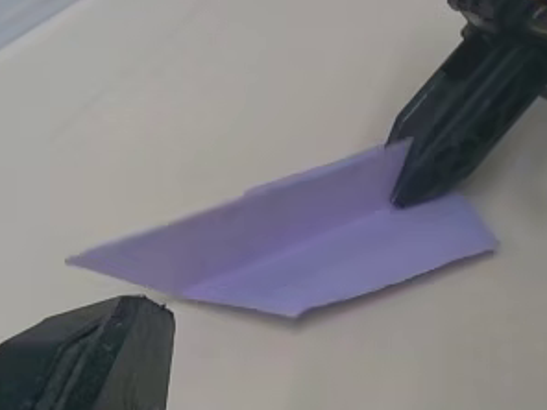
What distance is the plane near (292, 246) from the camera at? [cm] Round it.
27cm.
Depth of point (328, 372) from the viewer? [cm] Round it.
23cm.
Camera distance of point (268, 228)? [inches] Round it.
11in.
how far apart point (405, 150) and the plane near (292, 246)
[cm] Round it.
6cm.
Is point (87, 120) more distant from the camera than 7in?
Yes.
